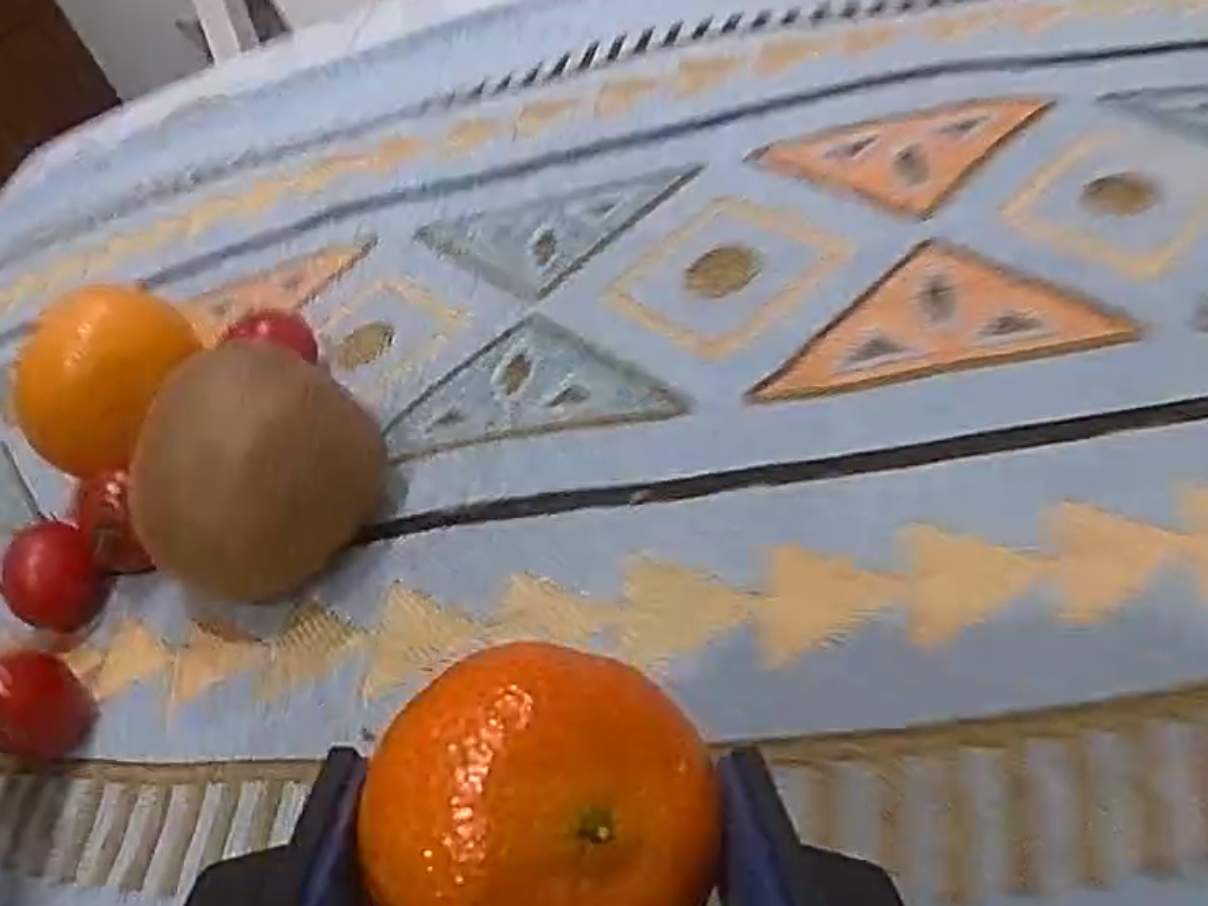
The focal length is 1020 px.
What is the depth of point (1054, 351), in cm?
18.8
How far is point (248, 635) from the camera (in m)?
0.225
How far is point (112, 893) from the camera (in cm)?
19.3
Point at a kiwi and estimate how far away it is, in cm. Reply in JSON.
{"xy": [258, 467], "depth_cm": 20.1}
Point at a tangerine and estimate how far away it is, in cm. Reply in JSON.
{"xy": [541, 801], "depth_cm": 9.9}
